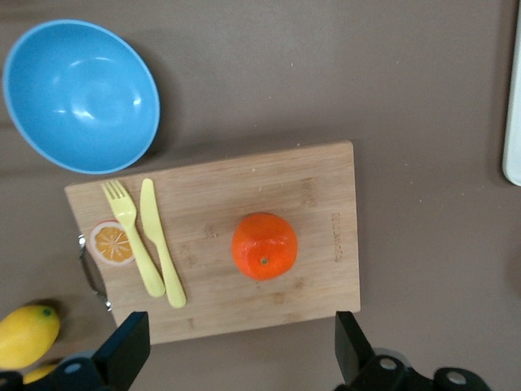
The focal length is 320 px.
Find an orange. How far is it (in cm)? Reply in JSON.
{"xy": [264, 244], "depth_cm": 33.0}
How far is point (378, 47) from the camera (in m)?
0.34
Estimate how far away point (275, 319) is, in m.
0.43
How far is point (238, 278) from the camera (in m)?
0.41
